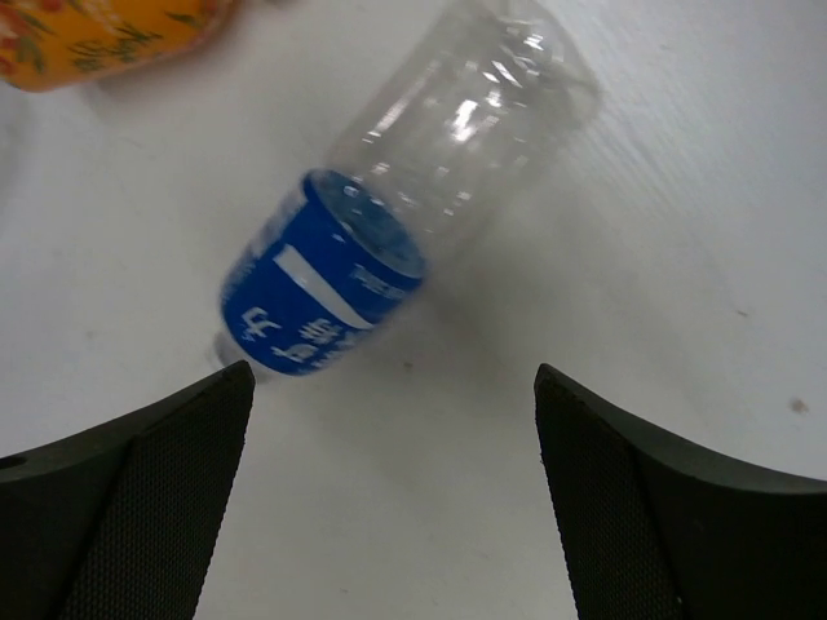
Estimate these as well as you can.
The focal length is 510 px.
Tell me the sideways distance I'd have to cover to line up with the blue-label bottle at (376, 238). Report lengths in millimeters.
8 mm left
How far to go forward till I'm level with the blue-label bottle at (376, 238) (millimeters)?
61 mm
